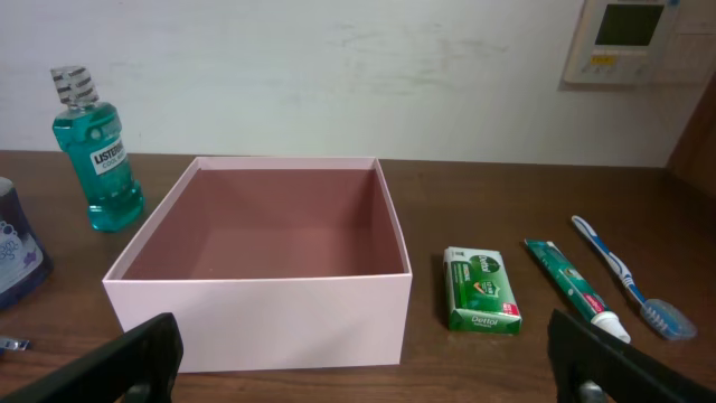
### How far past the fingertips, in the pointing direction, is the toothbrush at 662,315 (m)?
Roughly 0.173 m ahead of the tips.

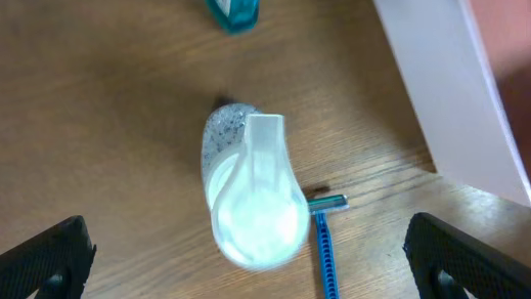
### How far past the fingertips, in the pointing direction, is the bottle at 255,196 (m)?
Roughly 0.022 m ahead of the tips.

